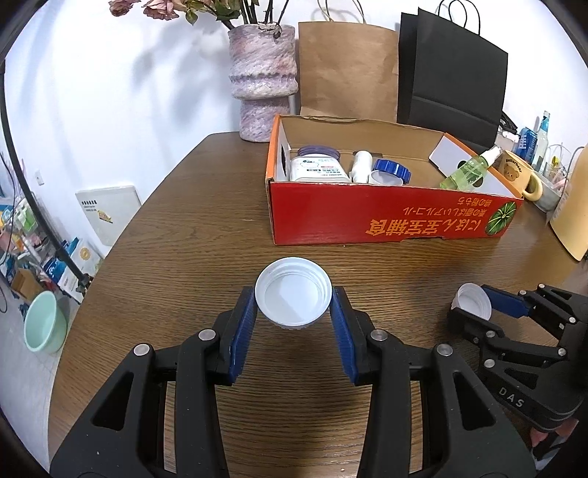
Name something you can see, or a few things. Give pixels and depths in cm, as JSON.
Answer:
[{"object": "green spray bottle", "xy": [470, 167], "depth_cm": 24.0}, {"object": "wooden table", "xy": [176, 235], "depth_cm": 22.4}, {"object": "blue-rimmed lid", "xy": [389, 168], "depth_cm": 26.5}, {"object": "white tube", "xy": [360, 166], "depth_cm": 28.2}, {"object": "white jar", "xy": [318, 169], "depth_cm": 23.2}, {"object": "pink vase", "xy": [263, 81], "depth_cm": 32.0}]

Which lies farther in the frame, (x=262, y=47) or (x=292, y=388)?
(x=262, y=47)

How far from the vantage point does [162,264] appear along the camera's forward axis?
0.194 meters

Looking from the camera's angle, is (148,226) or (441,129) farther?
(441,129)

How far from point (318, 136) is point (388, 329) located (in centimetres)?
31.1

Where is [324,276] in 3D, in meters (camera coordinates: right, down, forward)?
(0.017, 0.023, 0.119)

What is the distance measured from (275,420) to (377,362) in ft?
0.294

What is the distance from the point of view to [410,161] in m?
0.367

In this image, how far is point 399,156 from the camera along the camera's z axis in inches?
14.71

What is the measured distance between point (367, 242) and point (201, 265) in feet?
0.524

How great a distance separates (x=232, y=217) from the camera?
0.245 m

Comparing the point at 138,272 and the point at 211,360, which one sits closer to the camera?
the point at 211,360

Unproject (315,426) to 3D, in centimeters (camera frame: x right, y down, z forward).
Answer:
(1.4, 11.8, 10.0)

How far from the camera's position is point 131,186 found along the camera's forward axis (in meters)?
0.615

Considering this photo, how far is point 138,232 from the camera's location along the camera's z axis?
227 millimetres

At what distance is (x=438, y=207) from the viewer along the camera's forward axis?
0.180m

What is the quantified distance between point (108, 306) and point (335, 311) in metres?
0.204

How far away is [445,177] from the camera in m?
0.332
